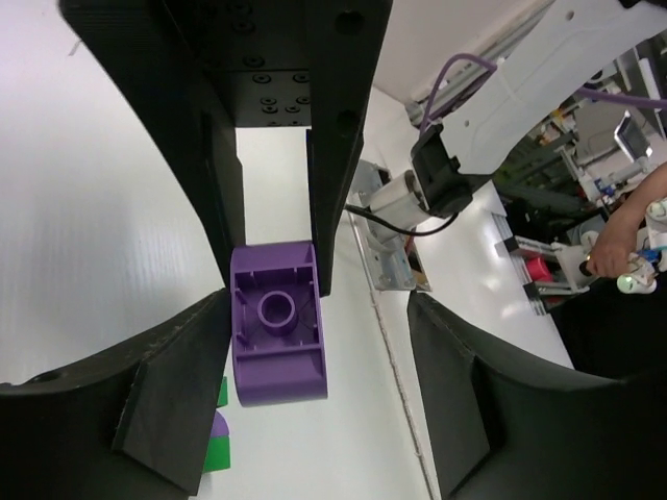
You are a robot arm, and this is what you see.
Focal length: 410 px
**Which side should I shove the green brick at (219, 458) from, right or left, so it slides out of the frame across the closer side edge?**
right

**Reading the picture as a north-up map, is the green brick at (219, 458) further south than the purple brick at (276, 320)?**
yes

